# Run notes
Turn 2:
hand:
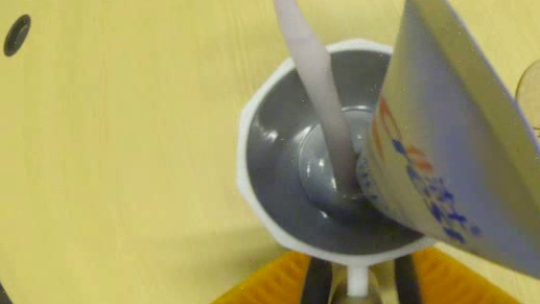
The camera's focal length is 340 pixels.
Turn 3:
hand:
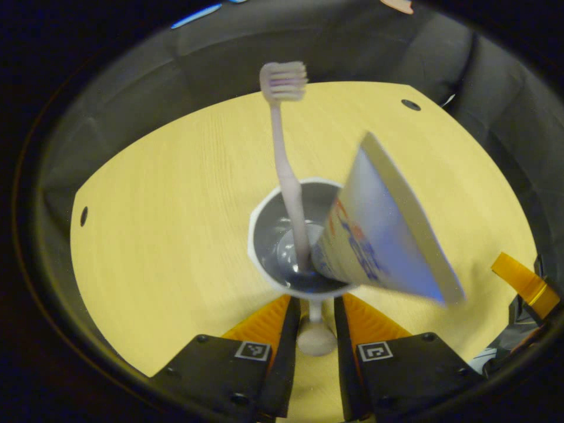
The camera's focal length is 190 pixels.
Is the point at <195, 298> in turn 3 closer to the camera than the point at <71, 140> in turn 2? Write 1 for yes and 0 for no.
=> 1
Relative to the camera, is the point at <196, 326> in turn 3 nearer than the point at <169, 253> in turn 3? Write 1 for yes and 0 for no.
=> 1
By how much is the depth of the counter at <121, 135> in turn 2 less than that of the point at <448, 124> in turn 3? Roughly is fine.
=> 5 cm.
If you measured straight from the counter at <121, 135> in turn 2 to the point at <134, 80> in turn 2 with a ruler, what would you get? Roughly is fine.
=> Approximately 5 cm.
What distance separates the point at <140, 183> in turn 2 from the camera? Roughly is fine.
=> Approximately 23 cm.
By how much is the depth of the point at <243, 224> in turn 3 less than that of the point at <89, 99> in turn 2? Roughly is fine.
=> 4 cm.
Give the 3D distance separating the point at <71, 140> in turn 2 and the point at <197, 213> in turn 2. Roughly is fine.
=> Approximately 15 cm.
